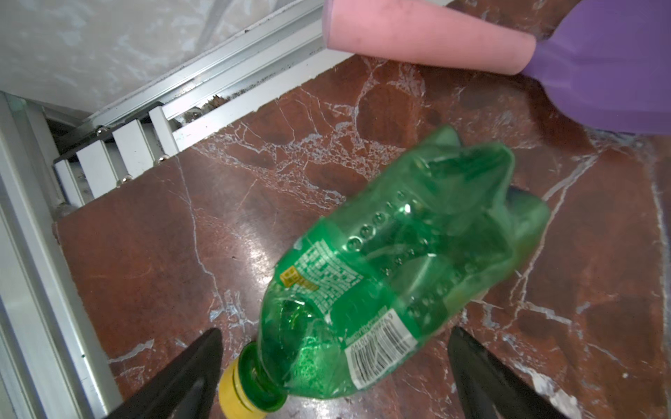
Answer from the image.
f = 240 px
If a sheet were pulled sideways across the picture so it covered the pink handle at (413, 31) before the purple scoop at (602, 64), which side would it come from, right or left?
Left
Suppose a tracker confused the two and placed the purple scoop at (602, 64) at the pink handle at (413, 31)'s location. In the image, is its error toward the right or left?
Left
